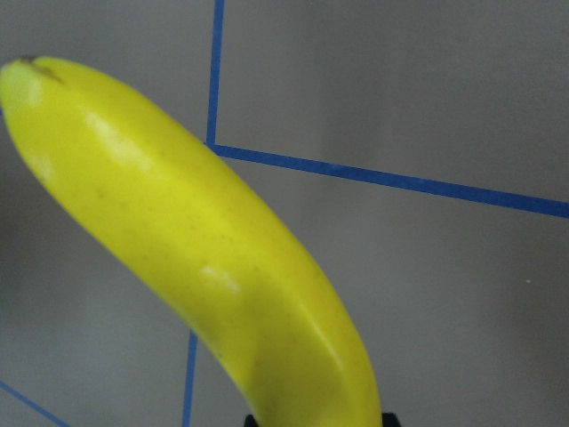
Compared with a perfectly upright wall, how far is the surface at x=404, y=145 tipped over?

about 90°

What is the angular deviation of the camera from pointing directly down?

about 28°

